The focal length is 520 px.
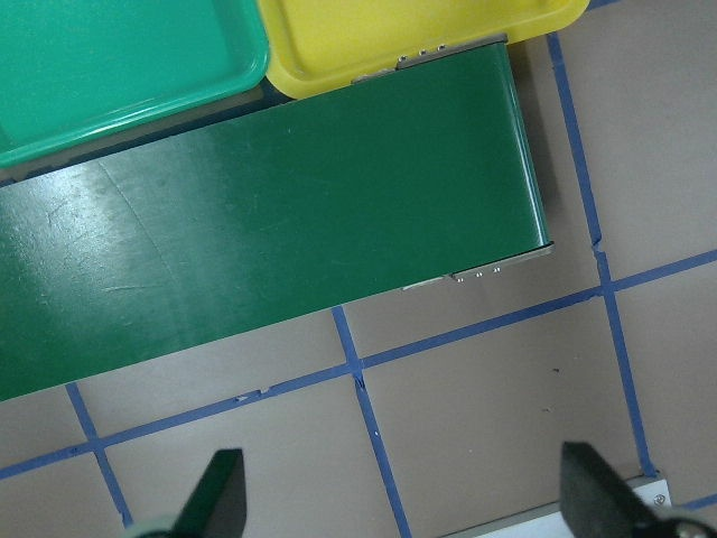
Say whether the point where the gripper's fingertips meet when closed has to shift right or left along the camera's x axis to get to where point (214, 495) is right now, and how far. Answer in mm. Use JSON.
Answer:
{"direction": "left", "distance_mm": 45}

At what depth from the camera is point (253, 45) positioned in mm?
390

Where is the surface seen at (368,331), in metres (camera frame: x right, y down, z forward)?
(0.006, 0.055, 0.465)

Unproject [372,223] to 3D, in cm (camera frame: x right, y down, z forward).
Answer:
(0.8, -3.3, 37.7)

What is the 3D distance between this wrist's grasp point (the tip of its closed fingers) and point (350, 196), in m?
0.24

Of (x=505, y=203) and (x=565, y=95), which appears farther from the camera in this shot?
(x=565, y=95)

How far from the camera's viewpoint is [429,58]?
363 millimetres

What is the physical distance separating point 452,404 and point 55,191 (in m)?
0.37

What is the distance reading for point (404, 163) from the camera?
0.37 metres

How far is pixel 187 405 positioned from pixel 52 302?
15.1cm

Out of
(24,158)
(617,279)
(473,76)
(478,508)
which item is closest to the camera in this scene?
(473,76)

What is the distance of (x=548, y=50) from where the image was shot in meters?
0.43

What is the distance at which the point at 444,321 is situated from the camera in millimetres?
466

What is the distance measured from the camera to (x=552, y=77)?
0.43 m

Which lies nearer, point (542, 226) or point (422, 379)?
point (542, 226)

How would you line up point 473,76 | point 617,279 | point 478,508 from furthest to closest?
point 478,508 → point 617,279 → point 473,76

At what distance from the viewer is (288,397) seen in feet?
1.55

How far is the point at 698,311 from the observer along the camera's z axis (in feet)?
1.56

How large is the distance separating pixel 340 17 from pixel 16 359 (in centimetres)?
35.9

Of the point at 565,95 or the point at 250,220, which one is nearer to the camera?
the point at 250,220

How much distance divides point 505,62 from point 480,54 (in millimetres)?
20

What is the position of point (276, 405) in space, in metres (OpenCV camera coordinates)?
(-0.077, 0.124, 0.473)

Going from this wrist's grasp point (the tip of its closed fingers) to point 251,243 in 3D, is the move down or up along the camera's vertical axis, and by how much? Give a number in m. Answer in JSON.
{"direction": "up", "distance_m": 0.076}

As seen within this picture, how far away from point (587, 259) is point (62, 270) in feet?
1.40

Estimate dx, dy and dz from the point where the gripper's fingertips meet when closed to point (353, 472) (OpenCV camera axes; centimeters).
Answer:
(-1.9, 13.3, 32.7)

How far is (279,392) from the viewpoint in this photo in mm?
471

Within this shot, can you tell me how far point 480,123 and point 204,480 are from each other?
0.31 meters
